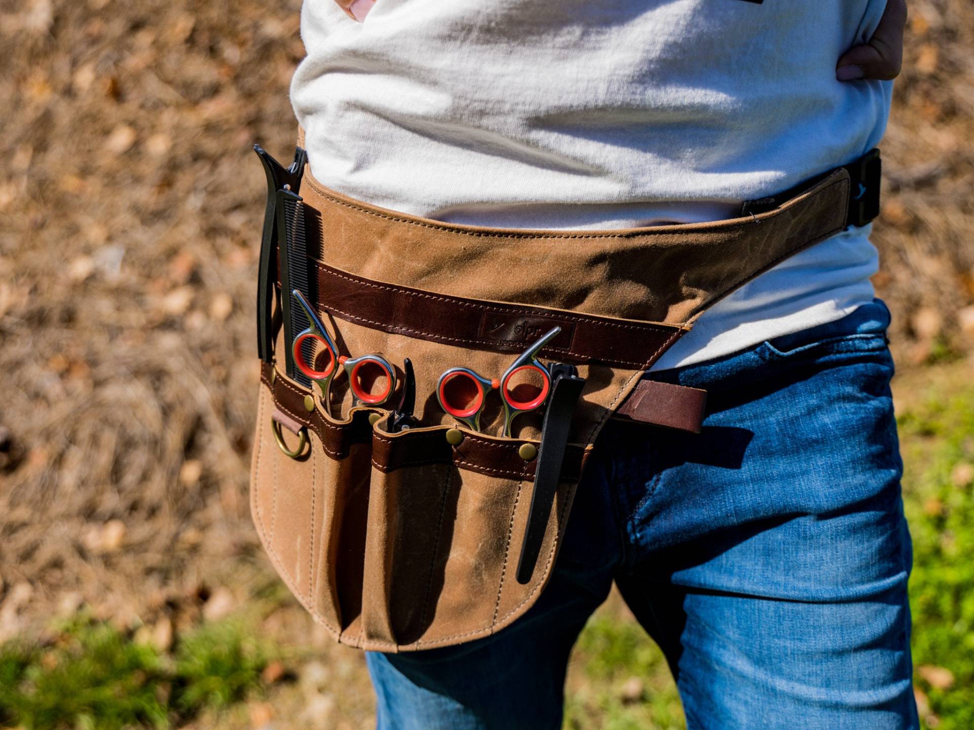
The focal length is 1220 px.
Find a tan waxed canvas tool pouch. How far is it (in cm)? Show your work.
Location: (475, 314)
Endpoints: (266, 542), (875, 153)
Apparent span = √((875 − 266)² + (542 − 153)²) = 723 px
True span ≈ 42.4 cm
Distance from the camera = focal length × true span / apparent span = 1220 × 42.4 / 723 = 71.5 cm
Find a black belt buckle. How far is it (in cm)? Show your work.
Location: (864, 188)
Endpoints: (859, 225), (870, 150)
Apparent span = √((870 − 859)² + (225 − 150)²) = 76 px
True span ≈ 4.5 cm
Distance from the camera = focal length × true span / apparent span = 1220 × 4.5 / 76 = 72.2 cm
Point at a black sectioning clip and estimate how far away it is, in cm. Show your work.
Location: (548, 462)
Endpoints: (523, 583), (570, 365)
Apparent span = √((570 − 523)² + (583 − 365)²) = 223 px
True span ≈ 12.7 cm
Distance from the camera = focal length × true span / apparent span = 1220 × 12.7 / 223 = 69.5 cm
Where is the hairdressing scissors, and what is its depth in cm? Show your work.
Location: (476, 389)
Endpoints: (440, 407), (548, 368)
Apparent span = √((548 − 440)² + (407 − 368)²) = 115 px
True span ≈ 6.6 cm
Distance from the camera = focal length × true span / apparent span = 1220 × 6.6 / 115 = 70.0 cm
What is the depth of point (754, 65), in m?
0.651
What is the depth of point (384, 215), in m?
0.690
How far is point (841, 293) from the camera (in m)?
0.721
